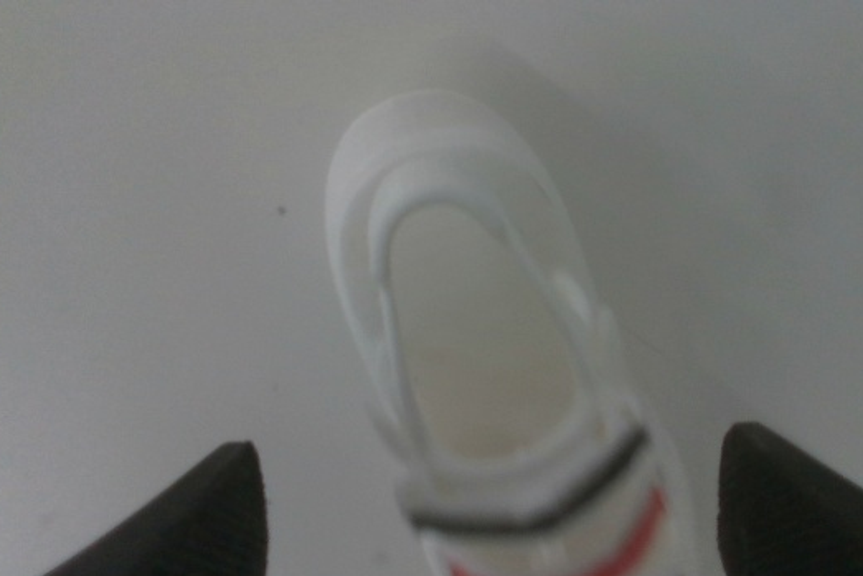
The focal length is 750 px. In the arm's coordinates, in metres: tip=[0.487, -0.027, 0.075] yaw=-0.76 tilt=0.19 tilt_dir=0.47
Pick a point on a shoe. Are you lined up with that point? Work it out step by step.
Shoe: pixel (477, 330)
Where the gripper would land: (486, 386)
Gap right in the image ≈ -0.001 m
Gap up in the image ≈ 0.013 m
Image right, in the arm's axes = (cos(yaw), sin(yaw)) = (cos(-0.76), sin(-0.76)) = (0.725, -0.689)
Image up, in the arm's axes = (-sin(yaw), cos(yaw)) = (0.689, 0.725)
Move = gap right × image right + gap up × image up = -0.001 × (0.725, -0.689) + 0.013 × (0.689, 0.725) = (0.008, 0.010) m
Target = tip + move = (0.487, -0.027) + (0.008, 0.010) = (0.495, -0.017) m
Distance to move = √(0.008² + 0.010²) = 0.013 m
Lined up (within 0.02 m)? 0.013 < 0.02, so yes
